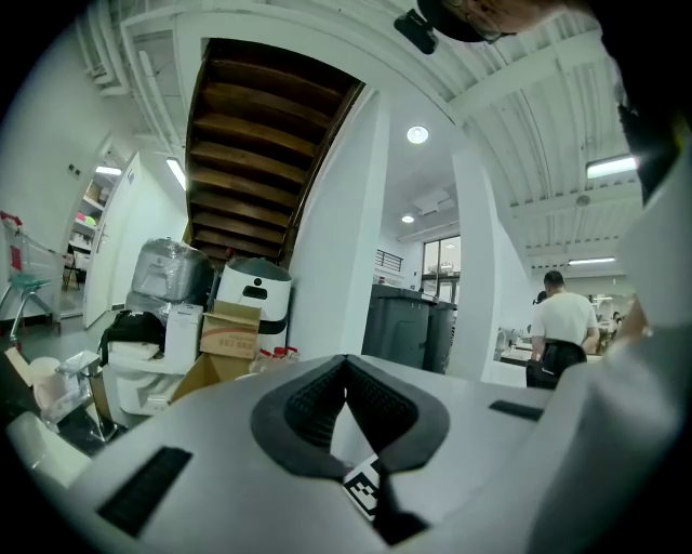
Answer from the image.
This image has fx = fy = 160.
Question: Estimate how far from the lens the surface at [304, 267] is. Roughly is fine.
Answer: 53 inches

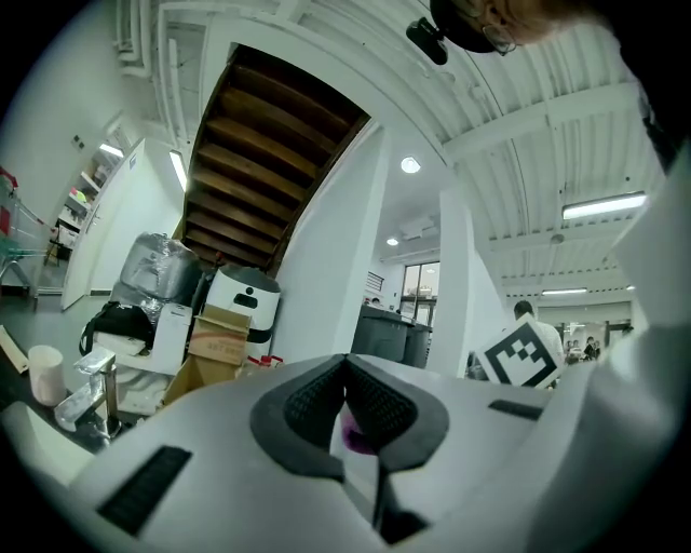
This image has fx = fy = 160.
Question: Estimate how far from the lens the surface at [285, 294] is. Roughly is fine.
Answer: 59 inches

